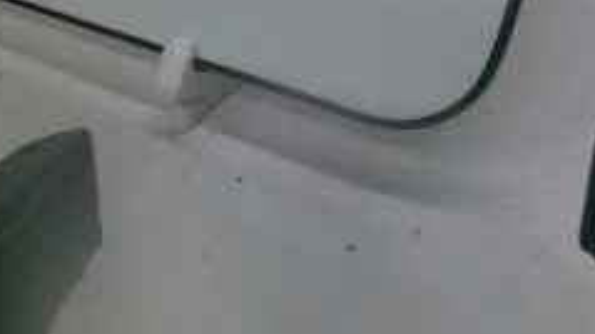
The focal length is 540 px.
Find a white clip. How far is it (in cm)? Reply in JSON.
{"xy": [192, 90], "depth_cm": 20.2}
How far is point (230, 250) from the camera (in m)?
0.17
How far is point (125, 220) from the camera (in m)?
0.18
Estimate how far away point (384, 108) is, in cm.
17.0
